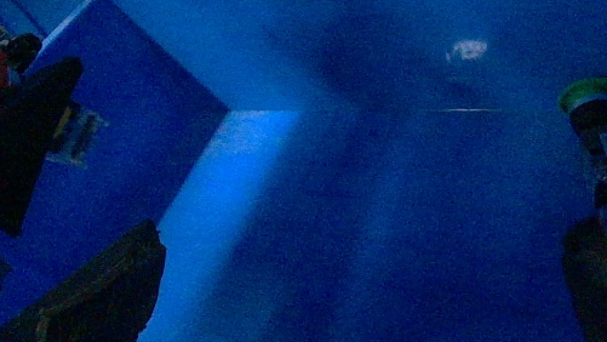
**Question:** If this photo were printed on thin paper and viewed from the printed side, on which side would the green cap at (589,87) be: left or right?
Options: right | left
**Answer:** right

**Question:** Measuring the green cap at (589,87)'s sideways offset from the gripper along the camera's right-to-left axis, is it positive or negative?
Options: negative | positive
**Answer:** negative

